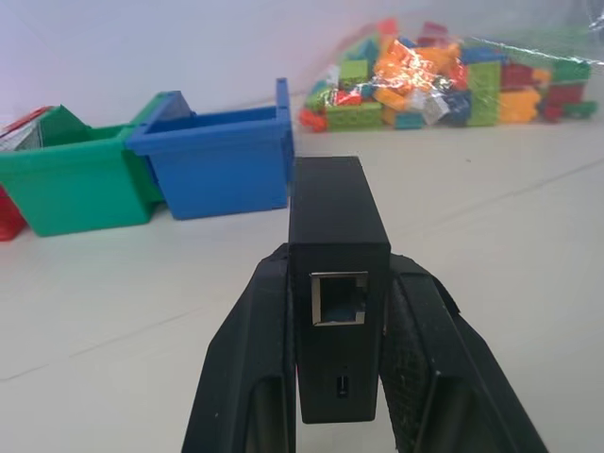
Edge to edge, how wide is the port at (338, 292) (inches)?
around 0.4 inches
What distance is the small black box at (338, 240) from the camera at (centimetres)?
around 7.5 centimetres
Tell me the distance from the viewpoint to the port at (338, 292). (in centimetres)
around 7.7 centimetres
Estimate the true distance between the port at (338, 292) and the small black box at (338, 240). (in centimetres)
around 1.1 centimetres
